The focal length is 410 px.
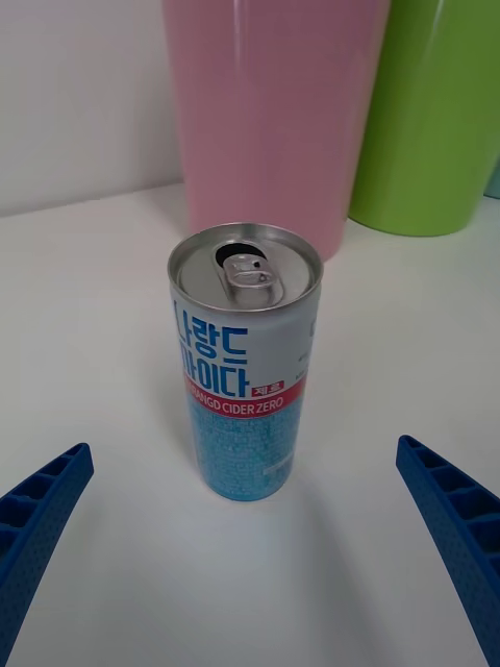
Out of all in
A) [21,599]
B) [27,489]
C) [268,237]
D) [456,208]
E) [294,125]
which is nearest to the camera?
[21,599]

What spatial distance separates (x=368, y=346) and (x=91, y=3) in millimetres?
386

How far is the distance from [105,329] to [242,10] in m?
0.221

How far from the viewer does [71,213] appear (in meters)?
0.452

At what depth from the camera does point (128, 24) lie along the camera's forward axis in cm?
38.2

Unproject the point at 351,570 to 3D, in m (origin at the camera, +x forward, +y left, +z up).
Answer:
(0.178, -0.045, -0.103)

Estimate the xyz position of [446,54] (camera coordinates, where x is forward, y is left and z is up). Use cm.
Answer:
(30.2, -14.7, 20.9)

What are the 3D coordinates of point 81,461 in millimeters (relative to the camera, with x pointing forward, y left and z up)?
(133, 54, -41)

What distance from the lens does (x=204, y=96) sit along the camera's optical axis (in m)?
0.276

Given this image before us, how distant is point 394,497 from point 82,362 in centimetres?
21.2

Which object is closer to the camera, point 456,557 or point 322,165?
point 456,557

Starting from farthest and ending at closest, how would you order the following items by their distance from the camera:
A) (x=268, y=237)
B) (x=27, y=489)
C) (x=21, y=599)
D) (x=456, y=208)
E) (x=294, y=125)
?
1. (x=456, y=208)
2. (x=294, y=125)
3. (x=268, y=237)
4. (x=27, y=489)
5. (x=21, y=599)

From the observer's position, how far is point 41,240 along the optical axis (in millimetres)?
408

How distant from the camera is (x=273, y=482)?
0.197 meters

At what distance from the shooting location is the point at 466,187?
371 mm

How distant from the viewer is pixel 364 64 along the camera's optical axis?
266mm

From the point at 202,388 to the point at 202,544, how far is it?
0.084m

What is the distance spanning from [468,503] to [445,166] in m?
0.332

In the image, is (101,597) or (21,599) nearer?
(21,599)

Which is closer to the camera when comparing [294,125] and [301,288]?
[301,288]

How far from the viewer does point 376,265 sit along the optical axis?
36.9cm

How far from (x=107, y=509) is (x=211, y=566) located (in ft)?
0.195

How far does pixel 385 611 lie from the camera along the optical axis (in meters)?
0.166
